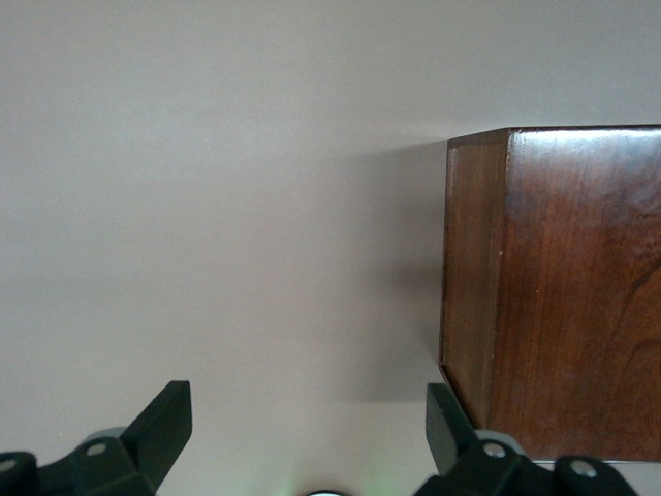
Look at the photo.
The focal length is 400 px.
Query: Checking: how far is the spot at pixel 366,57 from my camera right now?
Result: Approximately 53.5 cm
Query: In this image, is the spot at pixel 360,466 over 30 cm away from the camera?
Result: Yes
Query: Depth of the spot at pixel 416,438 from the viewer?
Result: Approximately 66.3 cm
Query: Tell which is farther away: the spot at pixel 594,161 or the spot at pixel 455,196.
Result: The spot at pixel 455,196
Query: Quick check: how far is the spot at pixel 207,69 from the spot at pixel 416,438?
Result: Approximately 65.1 cm
